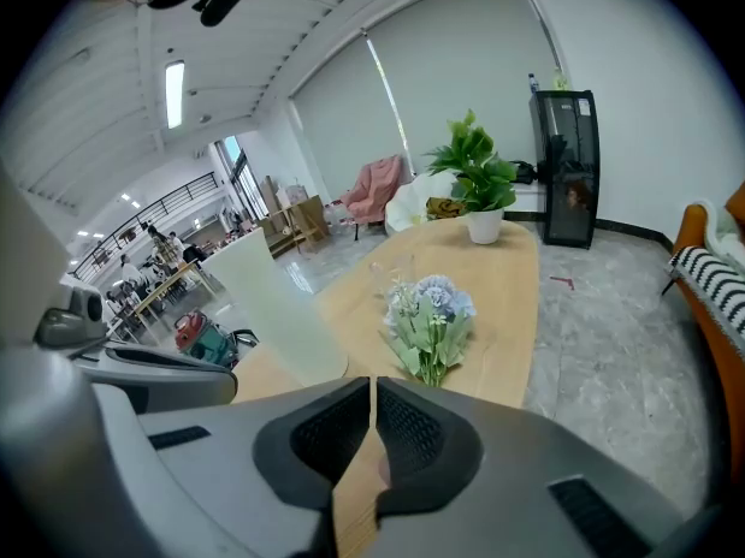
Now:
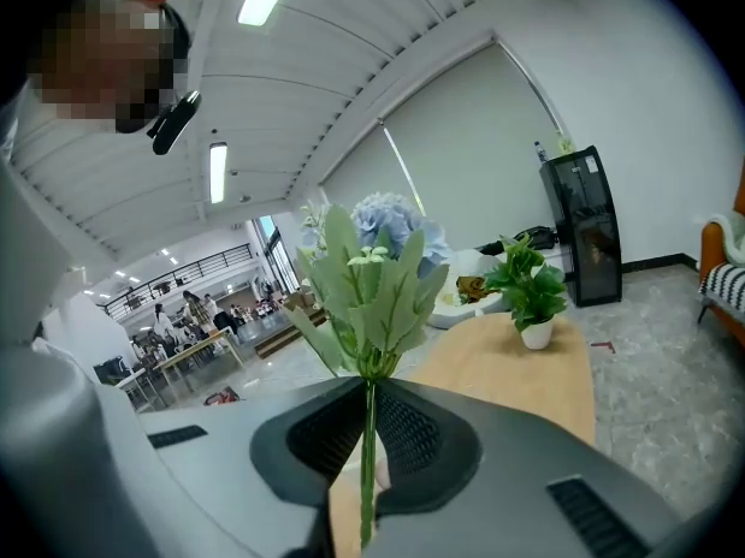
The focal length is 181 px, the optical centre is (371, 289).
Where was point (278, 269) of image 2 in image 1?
[246, 197]
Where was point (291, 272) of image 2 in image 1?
[260, 198]
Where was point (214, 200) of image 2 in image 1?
[172, 125]
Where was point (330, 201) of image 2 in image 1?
[301, 117]
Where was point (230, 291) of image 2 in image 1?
[198, 227]
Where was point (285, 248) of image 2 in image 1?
[252, 171]
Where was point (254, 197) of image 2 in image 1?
[216, 116]
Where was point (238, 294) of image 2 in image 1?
[207, 228]
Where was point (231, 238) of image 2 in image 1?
[194, 168]
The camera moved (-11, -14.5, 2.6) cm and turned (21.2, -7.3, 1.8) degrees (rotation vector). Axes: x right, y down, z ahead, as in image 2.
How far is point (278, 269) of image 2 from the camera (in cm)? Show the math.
In image 1: (246, 197)
Lens distortion: too large to triangulate
Depth by eye ≈ 502.9 cm
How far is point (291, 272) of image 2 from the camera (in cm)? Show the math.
In image 1: (260, 198)
Lens distortion: too large to triangulate
Depth by eye ≈ 490.3 cm
